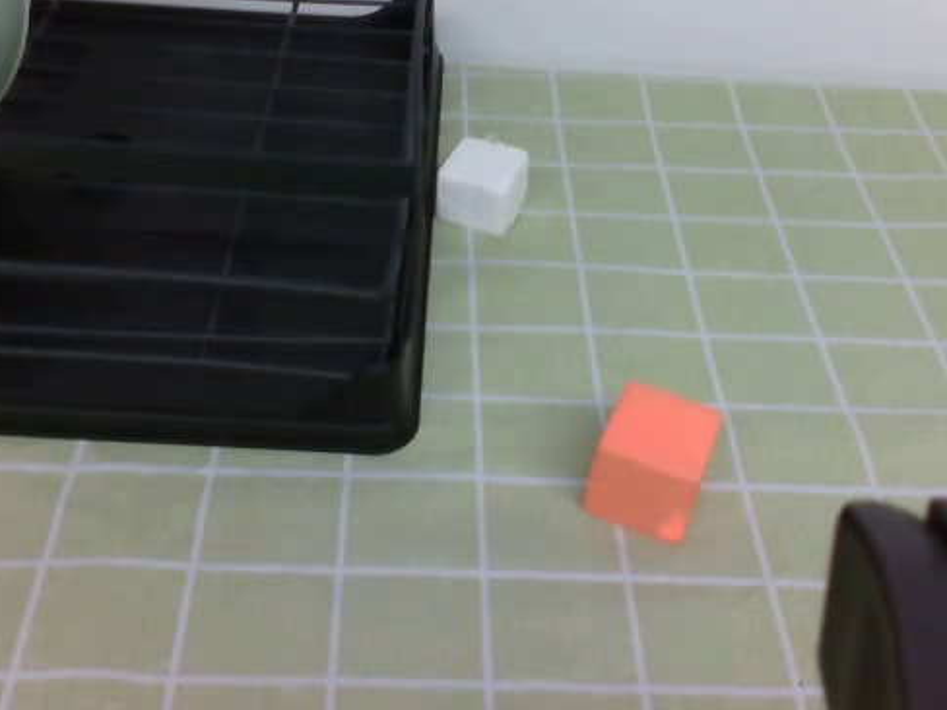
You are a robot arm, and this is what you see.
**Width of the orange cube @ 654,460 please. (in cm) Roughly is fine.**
Approximately 4 cm.

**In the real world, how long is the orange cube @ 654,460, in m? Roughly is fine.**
Somewhere around 0.05 m.

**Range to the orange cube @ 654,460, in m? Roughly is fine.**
The depth is 0.41 m.

